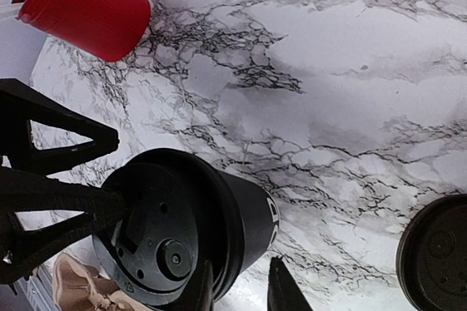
Does the ray from the fingers go within 2 inches of the black cup at column 195, row 212? Yes or no?
Answer:
Yes
I need the offset from my fingertips to the glossy red cup at column 78, row 2 along my own left/right, up/down and forward/back axes. (in inches) No need to be exact.
Answer:
7 inches to the left; 4 inches up; 9 inches forward
Which horizontal and vertical shift centers the end effector on the black lid at column 454, row 251 (inches)? No need to be exact.
Answer:
5 inches to the right; 2 inches down
